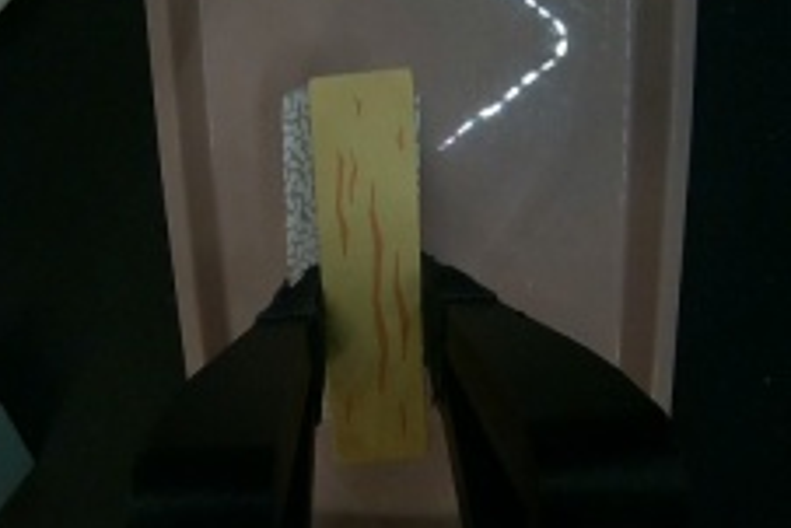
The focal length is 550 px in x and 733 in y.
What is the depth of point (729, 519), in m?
0.199
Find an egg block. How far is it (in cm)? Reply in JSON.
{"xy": [369, 253], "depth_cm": 12.8}
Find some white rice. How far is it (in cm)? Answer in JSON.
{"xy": [302, 176], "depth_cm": 16.2}
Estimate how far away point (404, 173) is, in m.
0.127
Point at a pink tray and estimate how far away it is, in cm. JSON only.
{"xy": [561, 309], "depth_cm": 18.9}
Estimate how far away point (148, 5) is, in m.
0.171
